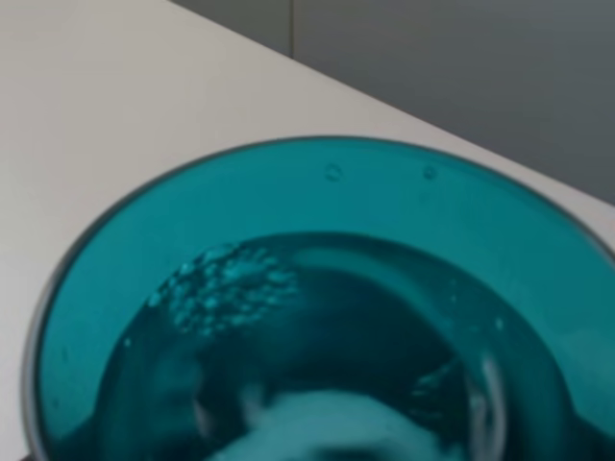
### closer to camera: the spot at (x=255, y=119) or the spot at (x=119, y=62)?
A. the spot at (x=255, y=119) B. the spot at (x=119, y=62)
A. the spot at (x=255, y=119)

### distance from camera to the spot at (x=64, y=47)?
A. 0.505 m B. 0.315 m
B. 0.315 m

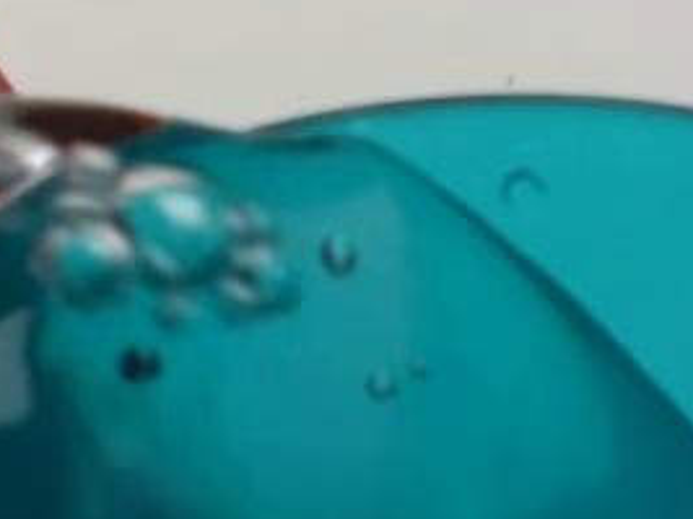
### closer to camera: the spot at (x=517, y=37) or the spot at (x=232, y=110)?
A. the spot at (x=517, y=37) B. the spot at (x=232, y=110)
B. the spot at (x=232, y=110)

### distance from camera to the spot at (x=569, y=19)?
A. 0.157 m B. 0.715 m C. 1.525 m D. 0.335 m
D. 0.335 m

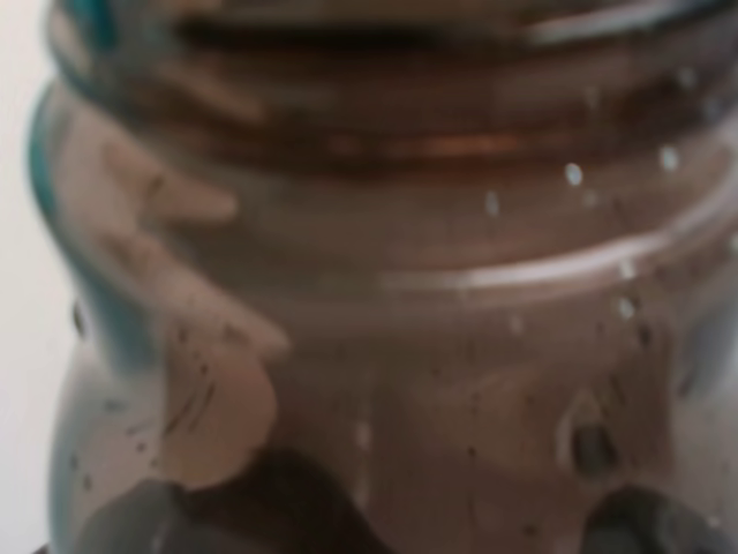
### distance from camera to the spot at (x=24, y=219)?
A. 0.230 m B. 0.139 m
A. 0.230 m

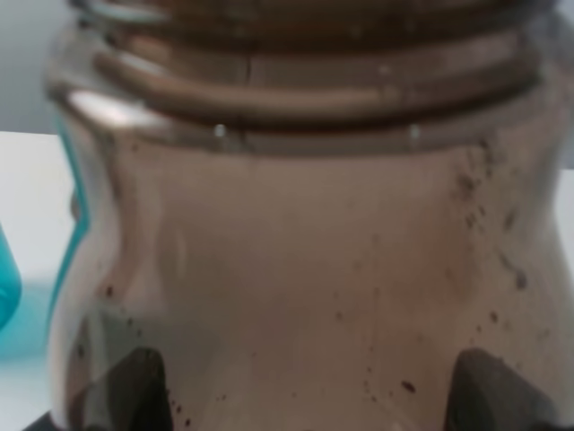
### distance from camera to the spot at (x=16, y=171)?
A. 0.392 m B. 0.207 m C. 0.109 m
A. 0.392 m

